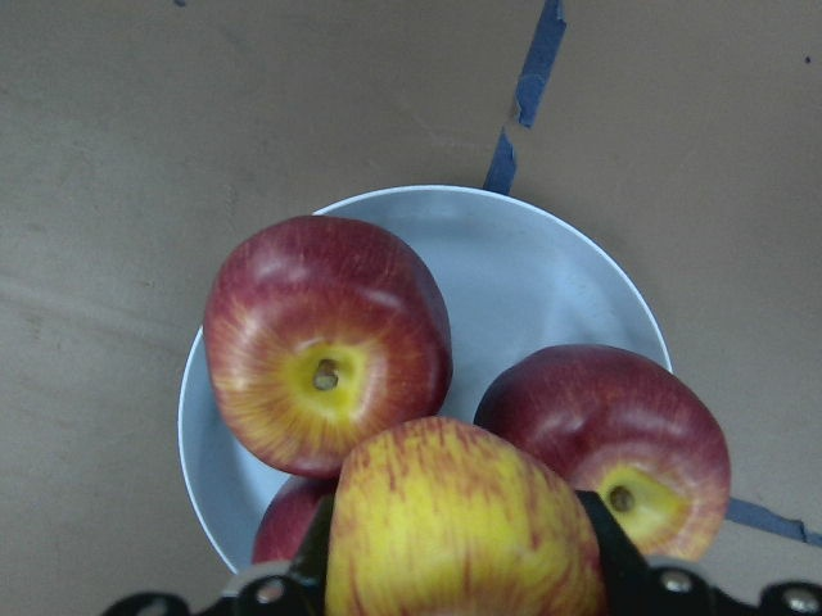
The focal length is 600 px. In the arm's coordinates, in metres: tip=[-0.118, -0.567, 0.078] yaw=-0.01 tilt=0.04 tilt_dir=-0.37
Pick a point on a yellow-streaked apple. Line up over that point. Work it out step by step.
Yellow-streaked apple: pixel (463, 526)
Spot straight below the gripper: (437, 431)
Gap right in the image ~ -0.004 m
Gap up in the image ~ 0.026 m (measured parallel to the ground, though from here the point appears below the landing spot)
Image right, in the arm's axes = (cos(yaw), sin(yaw)) = (cos(-0.01), sin(-0.01)) = (1.000, -0.010)
Image up, in the arm's axes = (-sin(yaw), cos(yaw)) = (0.010, 1.000)
Move = gap right * image right + gap up * image up = -0.004 * (1.000, -0.010) + 0.026 * (0.010, 1.000) = (-0.004, 0.026) m
New position = tip + move = (-0.118, -0.567) + (-0.004, 0.026) = (-0.122, -0.541) m
Length of the move = sqrt((-0.004)**2 + 0.026**2) = 0.026 m
Already lined up (within 0.02 m)? 0.026 >= 0.02, so no
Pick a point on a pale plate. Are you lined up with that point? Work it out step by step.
Pale plate: pixel (567, 275)
Spot straight below the gripper: (437, 431)
Gap right in the image ~ 0.046 m
Gap up in the image ~ 0.062 m
Image right, in the arm's axes = (cos(yaw), sin(yaw)) = (cos(-0.01), sin(-0.01)) = (1.000, -0.010)
Image up, in the arm's axes = (-sin(yaw), cos(yaw)) = (0.010, 1.000)
Move = gap right * image right + gap up * image up = 0.046 * (1.000, -0.010) + 0.062 * (0.010, 1.000) = (0.047, 0.062) m
New position = tip + move = (-0.118, -0.567) + (0.047, 0.062) = (-0.071, -0.505) m
Length of the move = sqrt(0.047**2 + 0.062**2) = 0.078 m
Lined up (within 0.02 m)? 0.078 >= 0.02, so no
